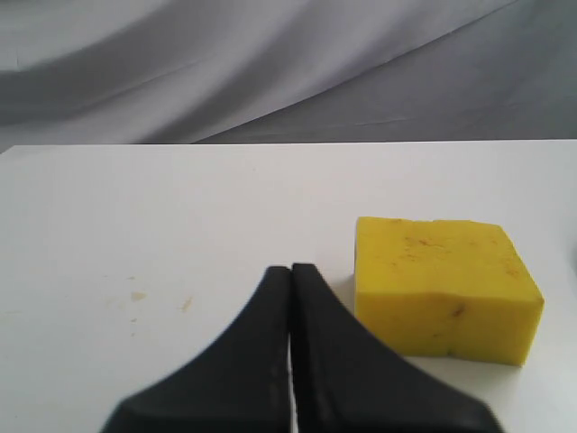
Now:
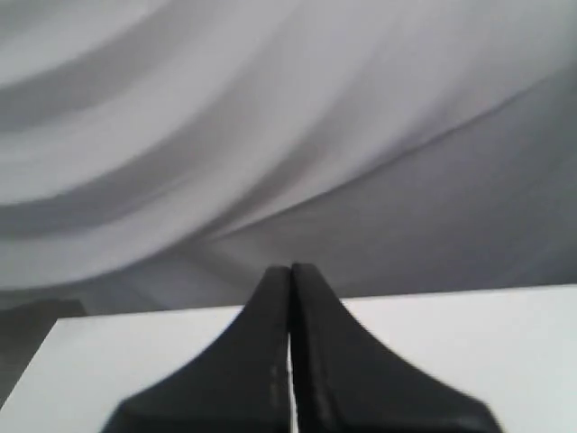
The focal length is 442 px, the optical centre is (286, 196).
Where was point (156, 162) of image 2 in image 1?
[129, 53]
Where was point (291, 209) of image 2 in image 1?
[257, 122]
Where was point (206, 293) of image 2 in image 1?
hidden
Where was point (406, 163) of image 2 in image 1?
[368, 82]
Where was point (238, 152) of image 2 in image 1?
[211, 50]
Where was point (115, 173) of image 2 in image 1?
[87, 60]
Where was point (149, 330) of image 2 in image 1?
[106, 152]
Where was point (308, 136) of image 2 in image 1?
[280, 41]
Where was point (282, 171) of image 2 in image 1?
[252, 78]
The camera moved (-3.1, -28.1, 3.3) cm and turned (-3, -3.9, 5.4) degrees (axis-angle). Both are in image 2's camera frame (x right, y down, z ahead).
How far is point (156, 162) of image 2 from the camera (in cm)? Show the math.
Same point in image 1: (129, 53)
Lens distortion: small
Corrected for the turn = (129, 53) rotated by (3, 3.9, -5.4) degrees = (146, 45)
Parallax in y = 45 - 162 = -117 px
Pixels from centre = 45 - 196 = -151 px
Depth = (focal length * move down - pixels from centre * move ahead) / parallax = (442 * (-28.1) - (-151) * 3.3) / (-117) = (-12420.2 - (-498.3)) / (-117) = -11921.9 / (-117) = 101.9 cm
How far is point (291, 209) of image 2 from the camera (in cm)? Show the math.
Same point in image 1: (257, 122)
Lens distortion: small
Corrected for the turn = (257, 122) rotated by (3, 3.9, -5.4) degrees = (279, 100)
Parallax in y = 100 - 209 = -109 px
Pixels from centre = 100 - 196 = -96 px
Depth = (focal length * move down - pixels from centre * move ahead) / parallax = (442 * (-28.1) - (-96) * 3.3) / (-109) = (-12420.2 - (-316.8)) / (-109) = -12103.4 / (-109) = 111.0 cm
